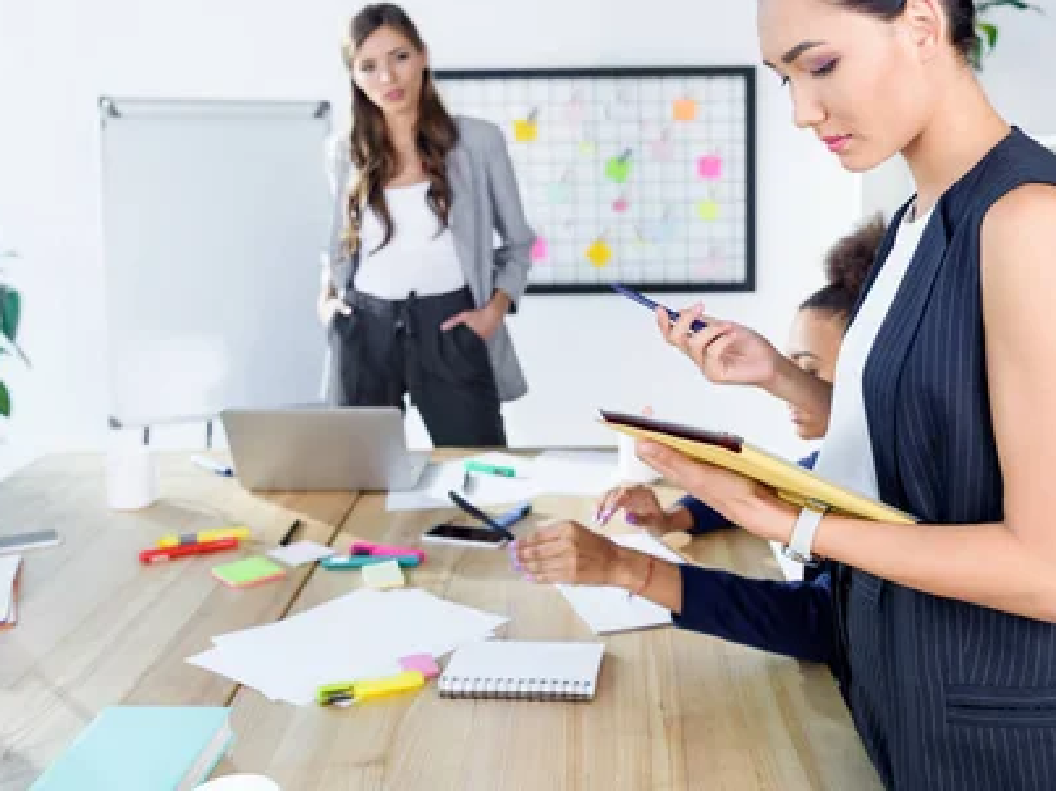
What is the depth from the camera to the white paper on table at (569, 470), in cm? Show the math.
Edges: (530, 472), (619, 474)
True size across the view ≈ 15.8 cm
Size in pixels = √((619 − 530)² + (474 − 472)²) = 89 px
Focal length ≈ 1280 px
Depth = focal length × true size ÷ size in pixels = 1280 × 15.8 ÷ 89 = 227.2 cm
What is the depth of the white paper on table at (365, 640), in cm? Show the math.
Edges: (190, 662), (504, 620)
True size across the view ≈ 36.6 cm
Size in pixels = √((504 − 190)² + (662 − 620)²) = 317 px
Depth = focal length × true size ÷ size in pixels = 1280 × 36.6 ÷ 317 = 147.8 cm
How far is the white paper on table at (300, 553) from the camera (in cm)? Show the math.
Edges: (274, 560), (328, 546)
True size across the view ≈ 7.9 cm
Size in pixels = √((328 − 274)² + (560 − 546)²) = 56 px
Depth = focal length × true size ÷ size in pixels = 1280 × 7.9 ÷ 56 = 180.6 cm
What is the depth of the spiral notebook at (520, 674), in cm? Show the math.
Edges: (441, 669), (599, 673)
True size across the view ≈ 17.0 cm
Size in pixels = √((599 − 441)² + (673 − 669)²) = 158 px
Depth = focal length × true size ÷ size in pixels = 1280 × 17.0 ÷ 158 = 137.7 cm
